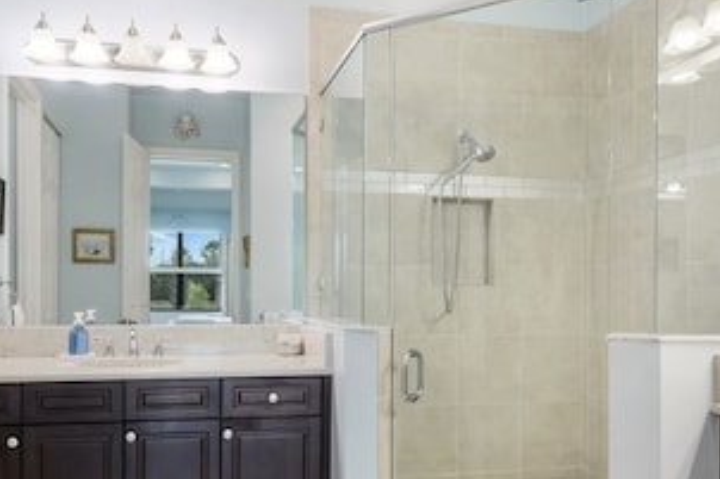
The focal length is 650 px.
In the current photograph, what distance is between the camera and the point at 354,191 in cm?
273

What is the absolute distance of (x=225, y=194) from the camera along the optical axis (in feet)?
10.0

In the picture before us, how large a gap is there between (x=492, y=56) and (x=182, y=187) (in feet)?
4.84

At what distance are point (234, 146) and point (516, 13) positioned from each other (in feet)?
4.40

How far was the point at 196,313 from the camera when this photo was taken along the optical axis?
297 centimetres

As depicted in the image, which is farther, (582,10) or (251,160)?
(251,160)

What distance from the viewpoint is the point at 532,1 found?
8.09 ft

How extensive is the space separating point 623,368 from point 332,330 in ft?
3.58

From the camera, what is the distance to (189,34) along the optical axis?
3.03 meters

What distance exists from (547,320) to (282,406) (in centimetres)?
122

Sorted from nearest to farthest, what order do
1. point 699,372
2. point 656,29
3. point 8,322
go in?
1. point 699,372
2. point 656,29
3. point 8,322

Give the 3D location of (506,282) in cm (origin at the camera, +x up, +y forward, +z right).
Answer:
(-20, 294, 64)

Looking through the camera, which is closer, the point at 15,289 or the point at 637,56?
the point at 637,56

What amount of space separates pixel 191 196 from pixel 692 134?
2031mm

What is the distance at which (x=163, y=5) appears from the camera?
300 centimetres

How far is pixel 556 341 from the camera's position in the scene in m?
2.85

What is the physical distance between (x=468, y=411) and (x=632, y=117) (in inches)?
53.7

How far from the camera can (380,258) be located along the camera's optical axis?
2623 mm

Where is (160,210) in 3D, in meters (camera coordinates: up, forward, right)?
(0.12, 2.97, -0.92)

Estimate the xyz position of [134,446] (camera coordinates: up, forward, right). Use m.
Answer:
(-0.76, 2.30, -0.83)

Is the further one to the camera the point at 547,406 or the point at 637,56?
the point at 547,406

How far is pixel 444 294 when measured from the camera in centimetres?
284

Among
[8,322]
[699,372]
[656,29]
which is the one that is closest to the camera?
[699,372]
